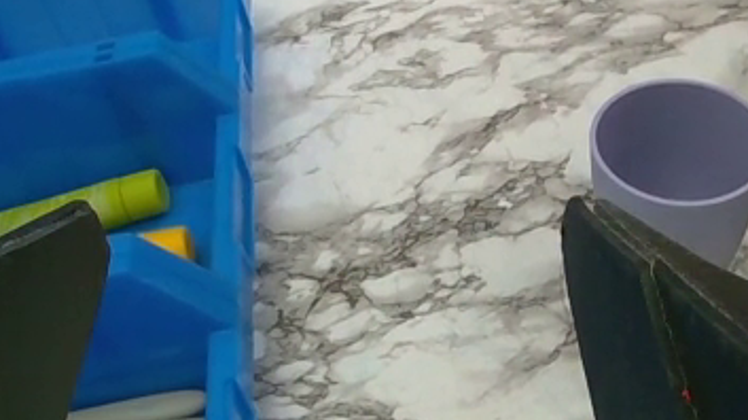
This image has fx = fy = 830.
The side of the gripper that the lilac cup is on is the right.
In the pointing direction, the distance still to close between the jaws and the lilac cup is 0.169 metres.
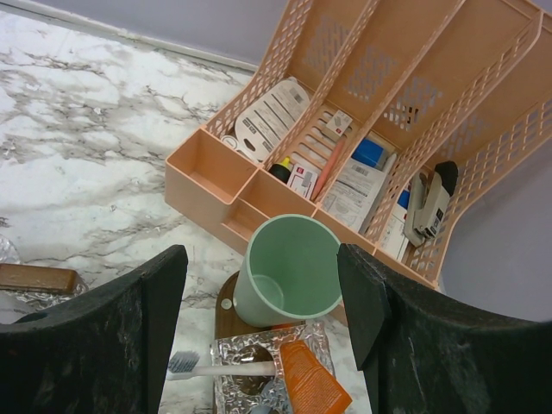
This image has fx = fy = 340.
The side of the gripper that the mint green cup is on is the right.
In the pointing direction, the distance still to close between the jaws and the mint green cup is 0.094 metres.
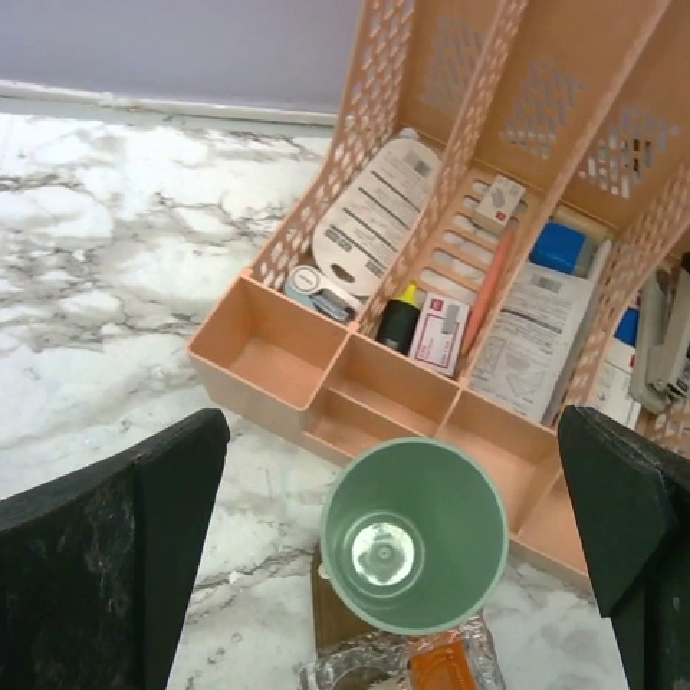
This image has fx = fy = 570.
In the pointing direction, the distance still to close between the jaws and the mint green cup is 0.065 metres.
